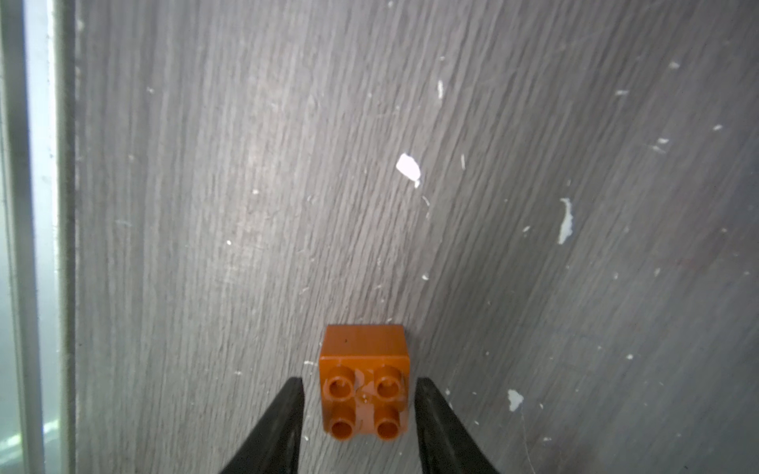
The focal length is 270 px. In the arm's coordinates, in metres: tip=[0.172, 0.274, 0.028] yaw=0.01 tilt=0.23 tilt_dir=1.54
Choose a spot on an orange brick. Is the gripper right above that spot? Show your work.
Orange brick: at (365, 364)
Going straight down, the gripper lands at: (370, 389)
Error right in the picture ≈ -0.002 m
Error up in the picture ≈ 0.013 m
Picture right, in the arm's axes = (cos(yaw), sin(yaw)) = (cos(0.01), sin(0.01)) = (1.000, 0.010)
Picture up, in the arm's axes = (-sin(yaw), cos(yaw)) = (-0.010, 1.000)
Move = error right · picture right + error up · picture up = -0.002 · (1.000, 0.010) + 0.013 · (-0.010, 1.000) = (-0.002, 0.013) m
Goal = tip + move = (0.172, 0.274) + (-0.002, 0.013) = (0.170, 0.287) m
Length of the move = √((-0.002)² + 0.013²) = 0.013 m
Lined up (within 0.02 m)? 0.013 < 0.02, so yes
